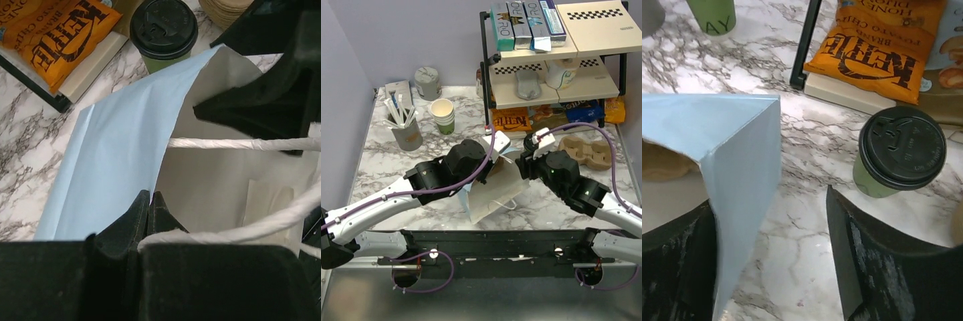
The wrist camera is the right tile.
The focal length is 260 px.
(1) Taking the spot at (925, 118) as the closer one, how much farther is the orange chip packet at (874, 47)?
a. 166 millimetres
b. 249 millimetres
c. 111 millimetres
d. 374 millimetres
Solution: c
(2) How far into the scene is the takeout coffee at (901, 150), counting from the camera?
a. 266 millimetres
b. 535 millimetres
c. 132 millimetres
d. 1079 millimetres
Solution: a
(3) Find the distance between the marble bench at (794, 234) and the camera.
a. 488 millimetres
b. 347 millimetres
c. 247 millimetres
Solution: b
